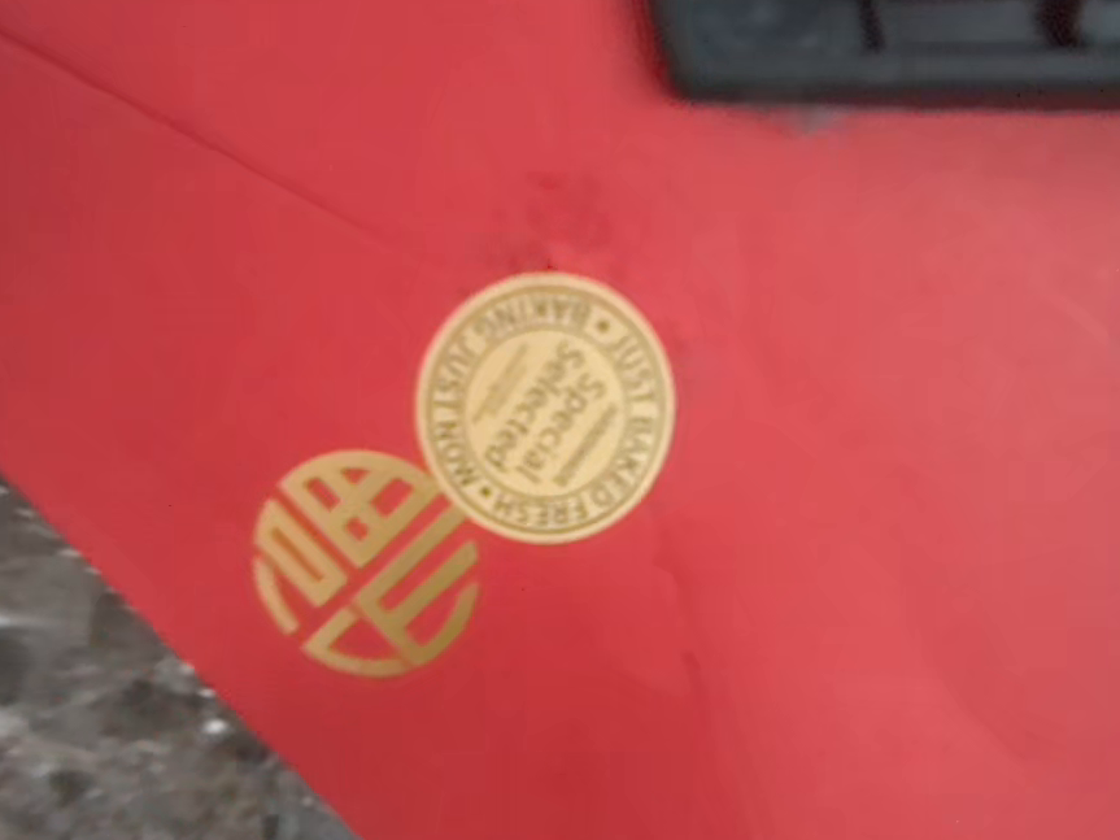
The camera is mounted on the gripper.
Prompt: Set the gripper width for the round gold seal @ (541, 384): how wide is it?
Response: For the round gold seal @ (541, 384), the width is 2.7 cm.

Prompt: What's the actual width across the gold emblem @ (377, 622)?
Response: The estimated width of the gold emblem @ (377, 622) is 2.6 cm.

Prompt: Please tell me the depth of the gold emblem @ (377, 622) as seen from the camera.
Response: The photo places the gold emblem @ (377, 622) at a depth of 10.2 cm.

